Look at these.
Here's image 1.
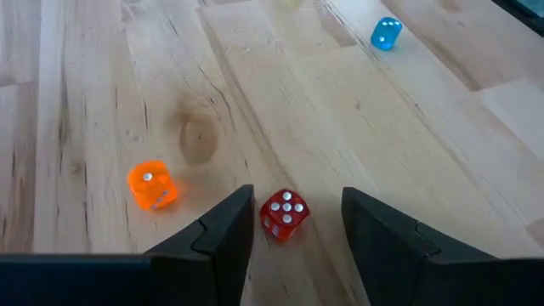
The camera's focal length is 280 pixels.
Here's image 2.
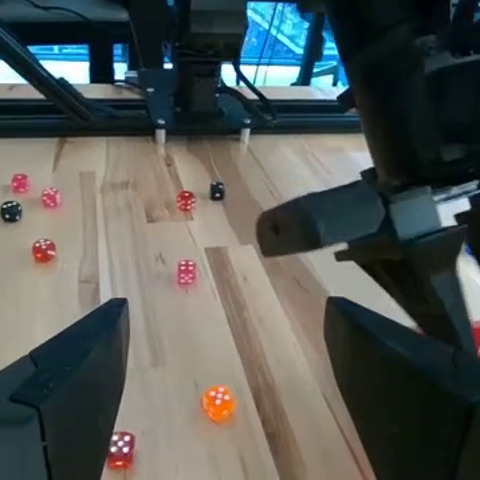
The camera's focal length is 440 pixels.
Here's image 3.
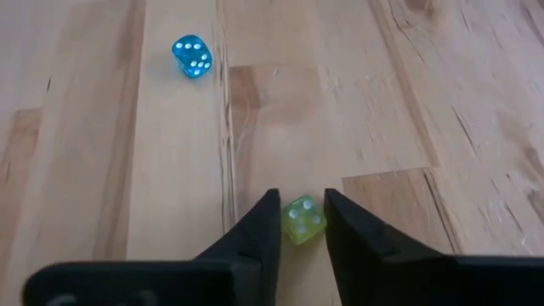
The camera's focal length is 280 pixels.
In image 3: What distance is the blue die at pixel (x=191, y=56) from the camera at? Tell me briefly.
4.1 inches, roughly.
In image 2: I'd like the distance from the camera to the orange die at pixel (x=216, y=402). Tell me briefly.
Roughly 9.6 inches from the viewpoint.
